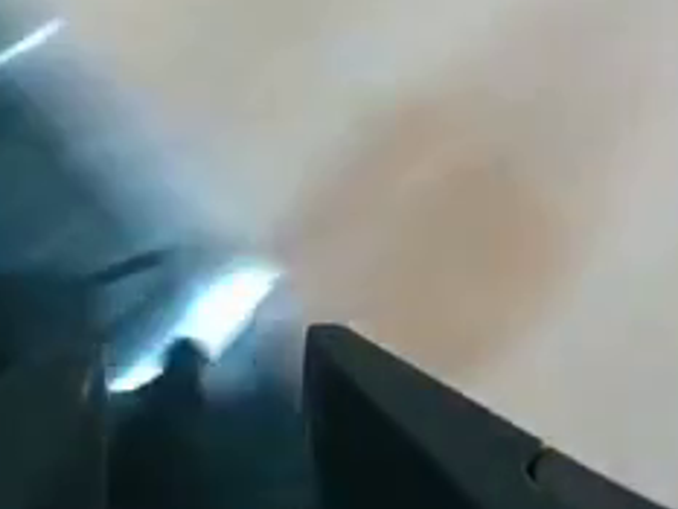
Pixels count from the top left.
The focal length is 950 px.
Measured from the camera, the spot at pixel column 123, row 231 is 5.9 in away.
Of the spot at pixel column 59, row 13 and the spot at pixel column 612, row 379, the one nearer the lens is the spot at pixel column 59, row 13.
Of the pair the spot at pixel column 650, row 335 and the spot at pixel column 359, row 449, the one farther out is the spot at pixel column 650, row 335.
